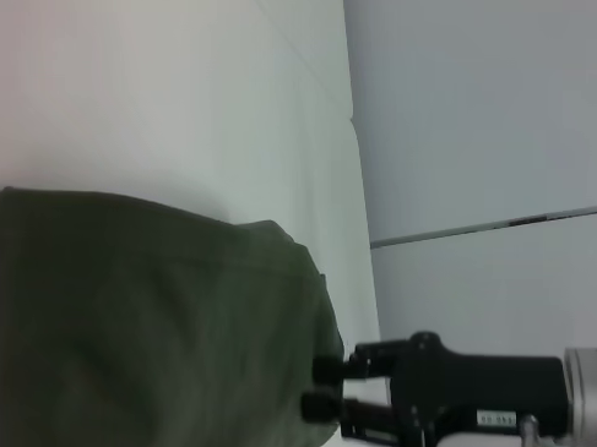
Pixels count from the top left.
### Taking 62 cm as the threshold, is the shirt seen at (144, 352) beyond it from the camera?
Nope

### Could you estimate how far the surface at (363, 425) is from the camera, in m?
About 0.426 m

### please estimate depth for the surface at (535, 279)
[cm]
About 81.5 cm

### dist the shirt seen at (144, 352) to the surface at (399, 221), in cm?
About 63.1 cm

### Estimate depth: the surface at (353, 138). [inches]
About 34.2 in

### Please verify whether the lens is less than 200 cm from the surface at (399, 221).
Yep

